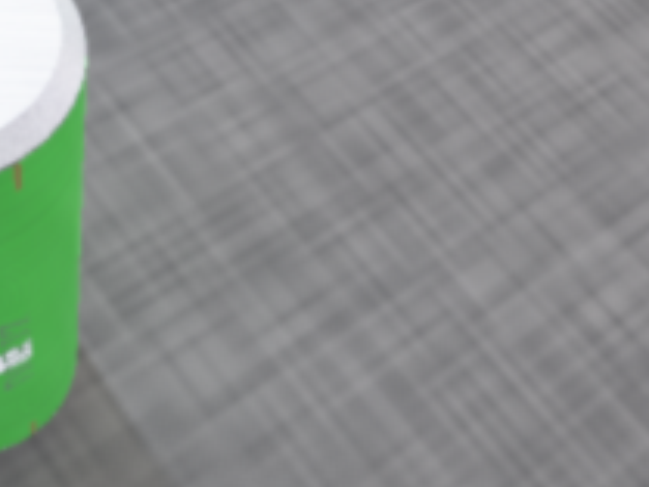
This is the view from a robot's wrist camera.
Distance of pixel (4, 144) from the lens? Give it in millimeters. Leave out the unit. 165
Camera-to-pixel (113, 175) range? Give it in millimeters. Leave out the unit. 319
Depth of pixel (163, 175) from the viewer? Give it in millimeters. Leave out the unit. 322
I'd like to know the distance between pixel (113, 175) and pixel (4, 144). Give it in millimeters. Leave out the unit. 155
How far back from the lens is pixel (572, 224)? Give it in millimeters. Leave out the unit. 344
